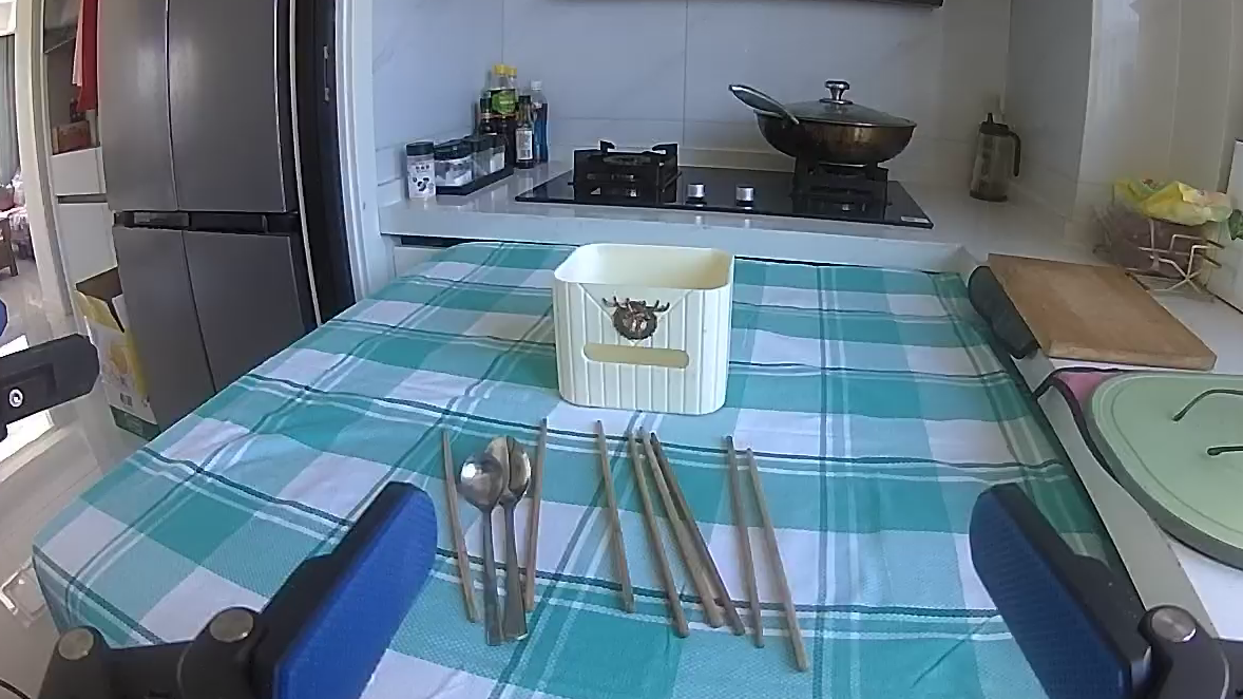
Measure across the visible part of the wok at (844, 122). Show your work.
Real size ≈ 29.7 cm
Opposite edges: (757, 117), (914, 127)
Size in the image = sqrt((914 - 757)^2 + (127 - 117)^2) = 157 px
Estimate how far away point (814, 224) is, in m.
1.055
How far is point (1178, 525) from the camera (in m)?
0.314
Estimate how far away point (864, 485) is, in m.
0.497
